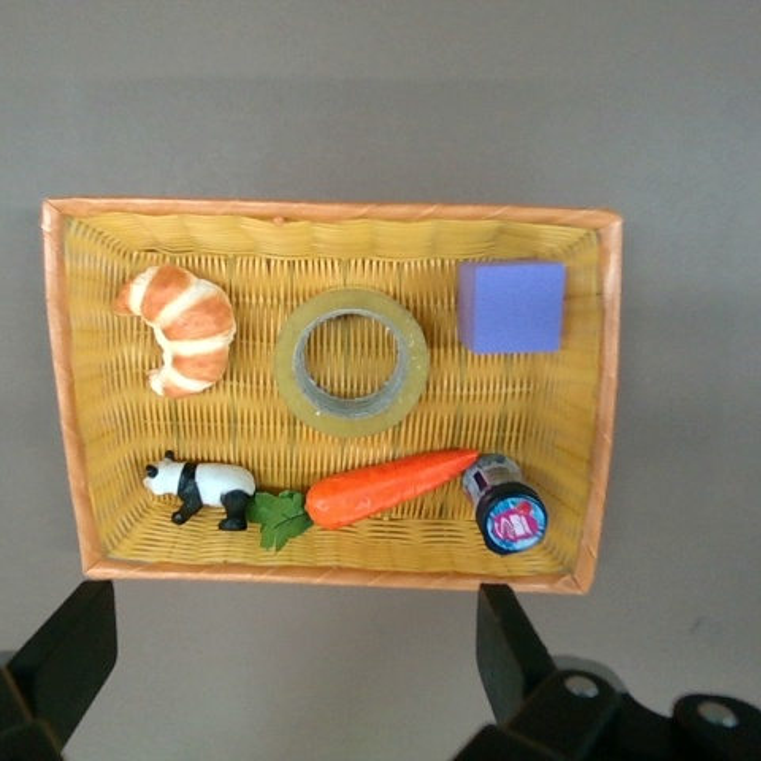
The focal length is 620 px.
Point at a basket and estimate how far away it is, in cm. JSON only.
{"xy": [536, 408], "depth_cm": 49.6}
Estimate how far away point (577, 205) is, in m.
0.471
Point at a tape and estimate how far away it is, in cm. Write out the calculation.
Location: (363, 416)
Endpoints: (275, 363), (428, 363)
Size in pixels = 428 − 275 = 153 px
Actual size ≈ 11.2 cm
Depth = focal length × actual size / size in pixels = 620 × 11.2 / 153 = 45.4 cm
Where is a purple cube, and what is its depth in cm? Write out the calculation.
Location: (508, 300)
Endpoints: (512, 262), (512, 352)
Size in pixels = 352 − 262 = 90 px
Actual size ≈ 6.2 cm
Depth = focal length × actual size / size in pixels = 620 × 6.2 / 90 = 42.7 cm
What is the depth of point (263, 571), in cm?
47.2
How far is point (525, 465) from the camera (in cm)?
50.6
